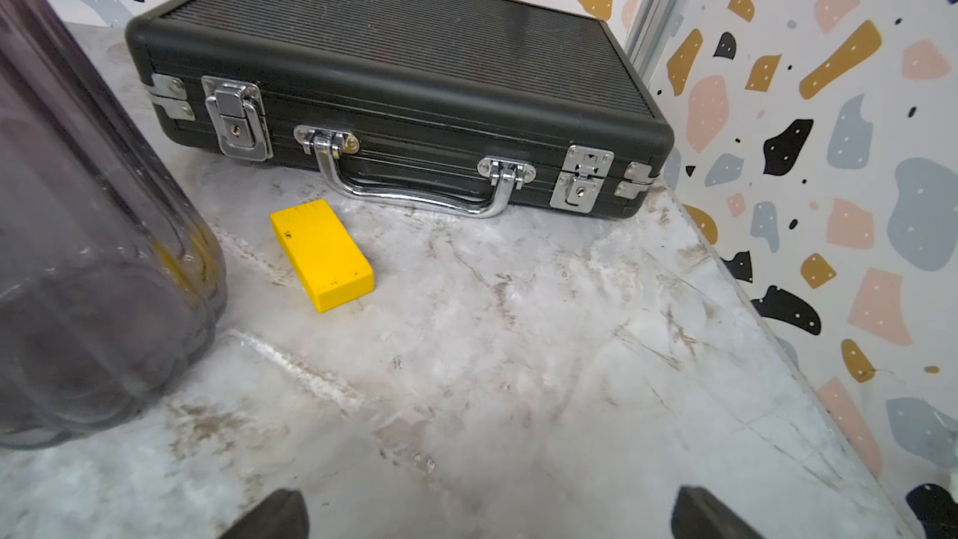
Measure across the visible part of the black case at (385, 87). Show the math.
True size: about 29.0 cm
Edge pixels: (125, 28), (670, 152)
Size in the image = sqrt((670 - 125)^2 + (152 - 28)^2) = 559 px
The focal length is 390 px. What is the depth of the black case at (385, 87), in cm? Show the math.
Distance from the camera = focal length * true size / size in the image = 390 * 29.0 / 559 = 20.2 cm
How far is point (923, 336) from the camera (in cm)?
23.0
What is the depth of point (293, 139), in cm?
22.1
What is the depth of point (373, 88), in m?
0.205
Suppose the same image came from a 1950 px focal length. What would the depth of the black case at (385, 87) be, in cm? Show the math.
Distance from the camera = focal length * true size / size in the image = 1950 * 29.0 / 559 = 101.2 cm
